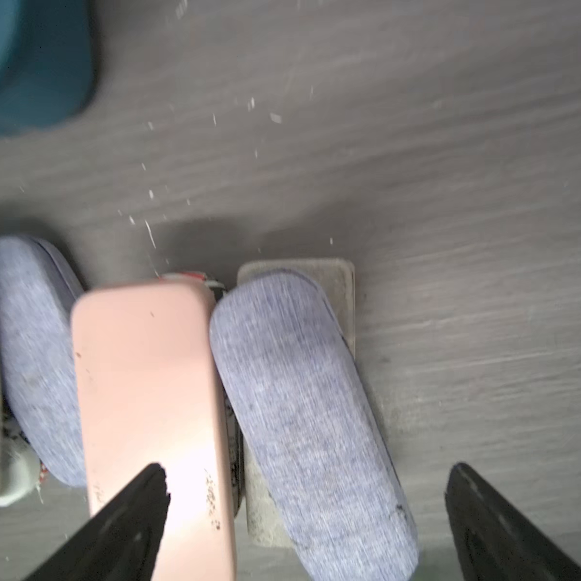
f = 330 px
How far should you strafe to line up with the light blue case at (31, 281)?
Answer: That's 176 mm to the left.
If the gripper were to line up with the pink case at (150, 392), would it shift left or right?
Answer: Left.
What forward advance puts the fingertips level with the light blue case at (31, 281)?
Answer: Looks like 120 mm.
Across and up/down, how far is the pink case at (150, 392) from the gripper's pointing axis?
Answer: To center the pink case at (150, 392) on the tool axis, the gripper moves 82 mm to the left and 27 mm down.
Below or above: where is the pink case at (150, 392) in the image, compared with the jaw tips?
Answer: In the image, the pink case at (150, 392) is above the jaw tips.
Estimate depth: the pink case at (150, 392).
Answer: The pink case at (150, 392) sits about 163 mm away.
